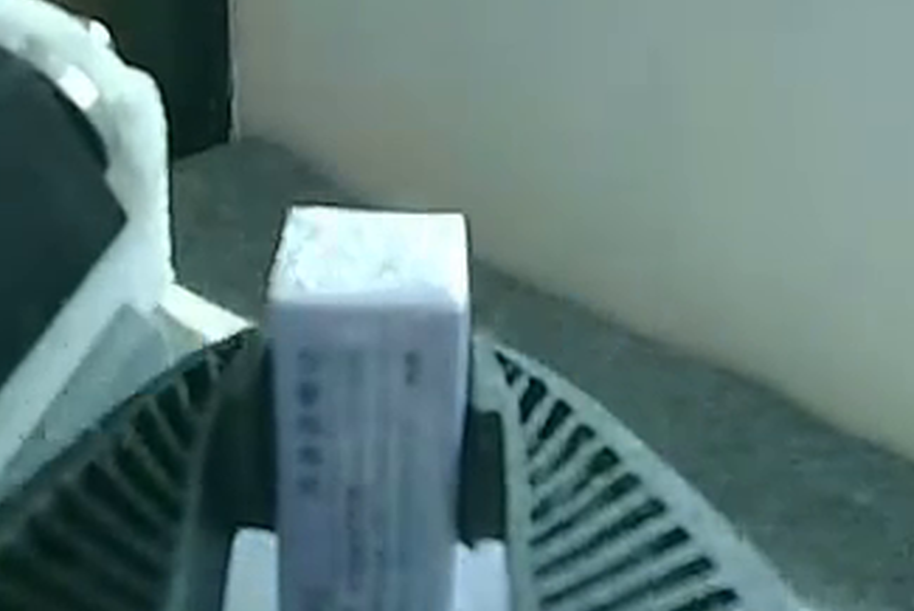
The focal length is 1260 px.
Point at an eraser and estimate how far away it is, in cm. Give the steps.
Pixel: (369, 533)
Edge pixels: (277, 502), (456, 502)
Span in pixels = 456 - 277 = 179 px
Real span ≈ 1.7 cm
Depth = focal length × real span / span in pixels = 1260 × 1.7 / 179 = 12.0 cm
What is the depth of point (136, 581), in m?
0.093
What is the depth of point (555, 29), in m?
0.591
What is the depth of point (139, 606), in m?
0.091
